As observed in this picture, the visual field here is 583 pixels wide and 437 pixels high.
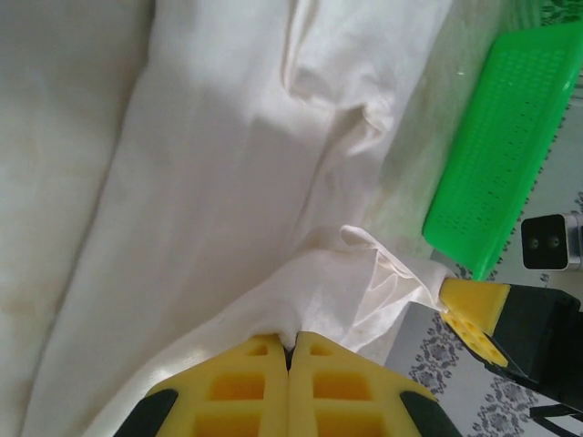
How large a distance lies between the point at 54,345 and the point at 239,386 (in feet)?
0.351

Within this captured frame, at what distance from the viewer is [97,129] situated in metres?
0.125

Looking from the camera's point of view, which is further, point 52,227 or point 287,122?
point 287,122

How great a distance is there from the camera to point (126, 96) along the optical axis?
129 millimetres

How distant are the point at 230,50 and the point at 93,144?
0.072 metres

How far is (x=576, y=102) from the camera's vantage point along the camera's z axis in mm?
624

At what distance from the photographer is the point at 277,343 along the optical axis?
0.085 meters

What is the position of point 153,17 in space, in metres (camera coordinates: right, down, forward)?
(-0.047, -0.073, 0.126)

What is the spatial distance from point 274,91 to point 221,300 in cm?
12.2

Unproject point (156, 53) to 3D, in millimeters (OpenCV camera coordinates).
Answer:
(-48, -62, 131)

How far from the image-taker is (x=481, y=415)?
64.4 centimetres

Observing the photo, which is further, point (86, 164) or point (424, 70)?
point (424, 70)

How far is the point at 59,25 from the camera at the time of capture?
0.348ft

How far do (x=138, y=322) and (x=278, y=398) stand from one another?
5.06 inches

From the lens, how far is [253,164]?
194 mm

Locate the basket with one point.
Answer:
(501, 137)

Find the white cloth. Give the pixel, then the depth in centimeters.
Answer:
(228, 182), 18.4 centimeters

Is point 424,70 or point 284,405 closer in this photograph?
point 284,405

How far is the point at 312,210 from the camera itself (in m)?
0.259
